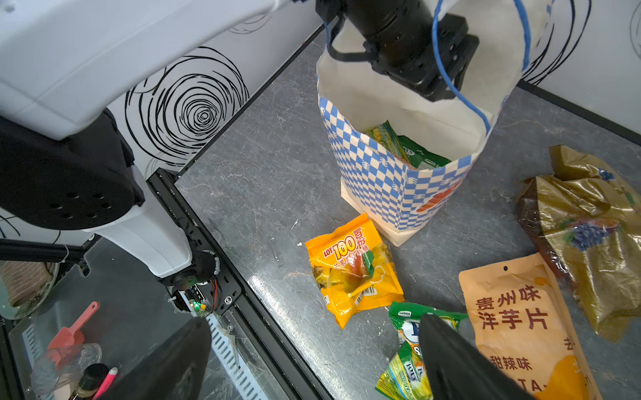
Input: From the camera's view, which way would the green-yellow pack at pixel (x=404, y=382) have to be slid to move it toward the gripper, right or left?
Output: left
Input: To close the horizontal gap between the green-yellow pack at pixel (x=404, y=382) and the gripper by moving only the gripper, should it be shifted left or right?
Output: right
